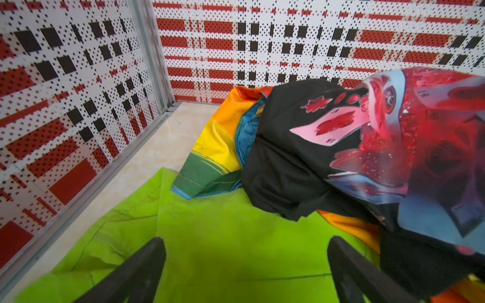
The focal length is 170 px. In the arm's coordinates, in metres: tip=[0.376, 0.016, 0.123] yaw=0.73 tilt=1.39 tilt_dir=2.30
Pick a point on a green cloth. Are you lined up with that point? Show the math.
Green cloth: pixel (241, 255)
Going straight down, the gripper lands at: (243, 300)
Offset right in the picture ≈ -0.003 m
Offset up in the picture ≈ 0.034 m
Picture right, in the arm's axes = (cos(yaw), sin(yaw)) = (cos(0.73), sin(0.73)) = (0.745, 0.667)
Picture up, in the arm's axes = (-sin(yaw), cos(yaw)) = (-0.667, 0.745)
Move = offset right × picture right + offset up × picture up = -0.003 × (0.745, 0.667) + 0.034 × (-0.667, 0.745) = (-0.025, 0.023) m
Target = tip + move = (0.376, 0.016) + (-0.025, 0.023) = (0.351, 0.039) m
Distance to move = √((-0.025)² + 0.023²) = 0.034 m
Lined up (within 0.02 m)? 0.034 ≥ 0.02, so no
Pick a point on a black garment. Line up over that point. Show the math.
Black garment: pixel (287, 169)
Going straight down, the gripper lands at: (243, 300)
Offset right in the picture ≈ 0.042 m
Offset up in the picture ≈ 0.080 m
Picture right, in the arm's axes = (cos(yaw), sin(yaw)) = (cos(0.73), sin(0.73)) = (0.745, 0.667)
Picture up, in the arm's axes = (-sin(yaw), cos(yaw)) = (-0.667, 0.745)
Move = offset right × picture right + offset up × picture up = 0.042 × (0.745, 0.667) + 0.080 × (-0.667, 0.745) = (-0.022, 0.088) m
Target = tip + move = (0.376, 0.016) + (-0.022, 0.088) = (0.354, 0.104) m
Distance to move = √((-0.022)² + 0.088²) = 0.091 m
Lined up before moving (within 0.02 m)? 0.091 ≥ 0.02, so no
